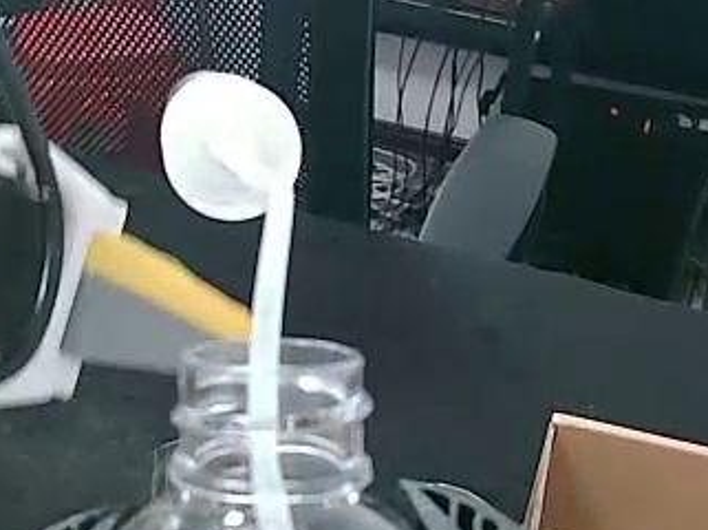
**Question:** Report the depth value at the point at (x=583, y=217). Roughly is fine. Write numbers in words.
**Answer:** One hundred ninety-one centimetres.

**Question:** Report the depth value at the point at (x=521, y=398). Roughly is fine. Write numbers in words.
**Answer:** Forty-four centimetres.

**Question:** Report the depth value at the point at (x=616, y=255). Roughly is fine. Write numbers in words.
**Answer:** One hundred ninety-two centimetres.

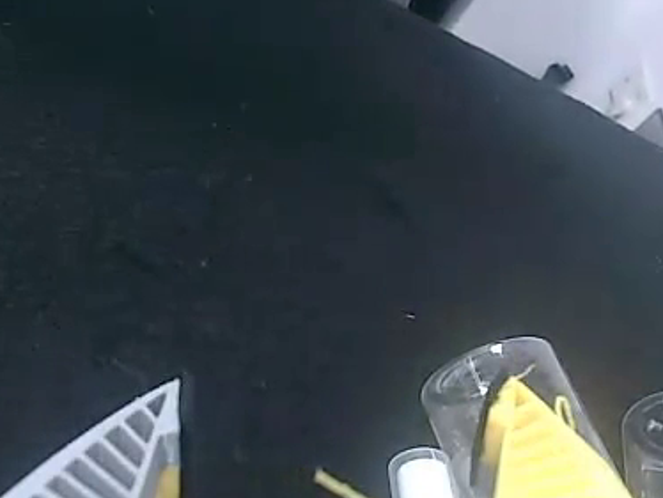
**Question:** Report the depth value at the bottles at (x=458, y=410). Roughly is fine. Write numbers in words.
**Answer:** Twenty-three centimetres.

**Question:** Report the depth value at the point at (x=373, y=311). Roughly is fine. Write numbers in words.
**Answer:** Twenty-six centimetres.

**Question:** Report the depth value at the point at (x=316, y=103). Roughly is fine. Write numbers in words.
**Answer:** Thirty-two centimetres.

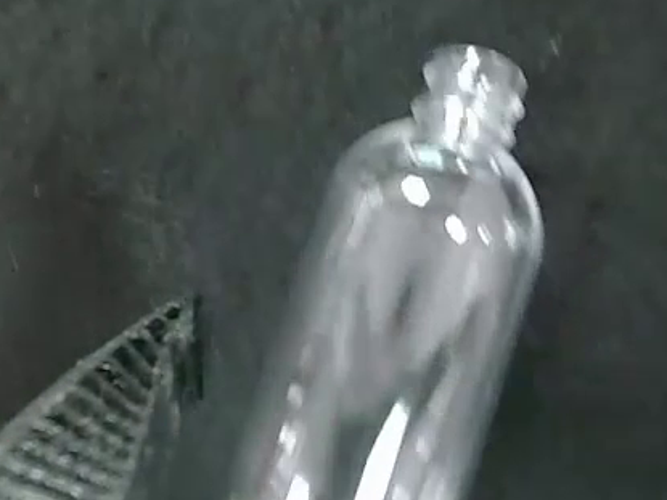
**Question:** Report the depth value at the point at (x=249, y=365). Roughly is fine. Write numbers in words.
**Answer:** Seventeen centimetres.

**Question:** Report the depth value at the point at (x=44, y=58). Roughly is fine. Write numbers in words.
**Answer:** Nineteen centimetres.

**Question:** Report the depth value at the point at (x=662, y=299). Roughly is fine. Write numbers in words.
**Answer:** Sixteen centimetres.

